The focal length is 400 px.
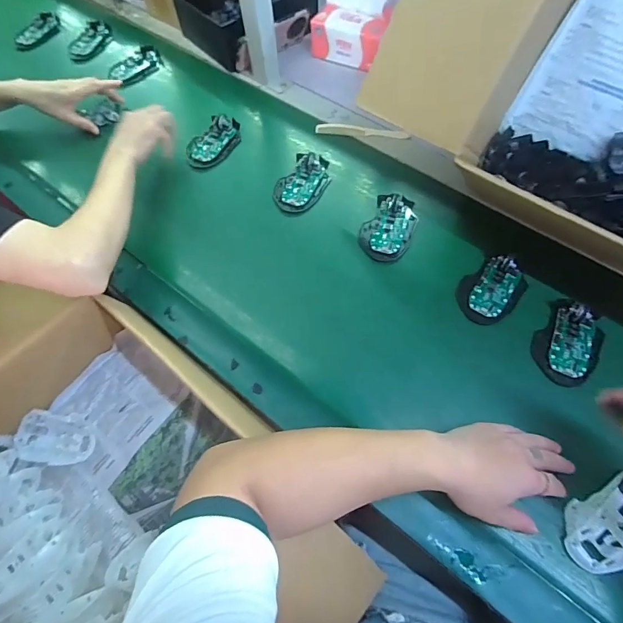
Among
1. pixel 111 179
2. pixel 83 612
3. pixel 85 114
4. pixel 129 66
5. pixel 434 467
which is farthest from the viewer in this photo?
pixel 129 66

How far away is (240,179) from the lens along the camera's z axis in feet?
2.20

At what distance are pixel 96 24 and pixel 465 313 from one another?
964 millimetres

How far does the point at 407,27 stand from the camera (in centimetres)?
50.5

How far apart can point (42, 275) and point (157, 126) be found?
1.013ft

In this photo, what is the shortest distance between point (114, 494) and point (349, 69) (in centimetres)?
85.2

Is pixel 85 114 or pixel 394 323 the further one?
pixel 85 114

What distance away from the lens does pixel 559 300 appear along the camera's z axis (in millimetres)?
535

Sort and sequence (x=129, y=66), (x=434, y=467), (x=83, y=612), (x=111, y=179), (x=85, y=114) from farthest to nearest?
(x=129, y=66), (x=85, y=114), (x=111, y=179), (x=83, y=612), (x=434, y=467)

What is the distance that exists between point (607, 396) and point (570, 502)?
0.488 feet

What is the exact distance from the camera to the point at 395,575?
499 mm

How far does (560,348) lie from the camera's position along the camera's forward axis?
0.51 metres

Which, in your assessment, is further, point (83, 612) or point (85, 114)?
point (85, 114)

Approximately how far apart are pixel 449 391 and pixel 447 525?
14.7 cm

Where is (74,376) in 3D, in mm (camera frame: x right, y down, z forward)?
(-357, 97, 608)

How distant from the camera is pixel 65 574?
47.2 cm

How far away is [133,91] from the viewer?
2.556 ft

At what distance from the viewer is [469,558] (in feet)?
1.40

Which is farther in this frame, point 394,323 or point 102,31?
point 102,31

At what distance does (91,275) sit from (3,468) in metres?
0.27

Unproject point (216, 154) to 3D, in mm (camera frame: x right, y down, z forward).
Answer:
(-164, -273, 697)

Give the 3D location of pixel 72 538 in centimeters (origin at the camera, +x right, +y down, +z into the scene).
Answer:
(-30.3, 28.7, 51.4)

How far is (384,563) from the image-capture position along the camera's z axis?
0.52m
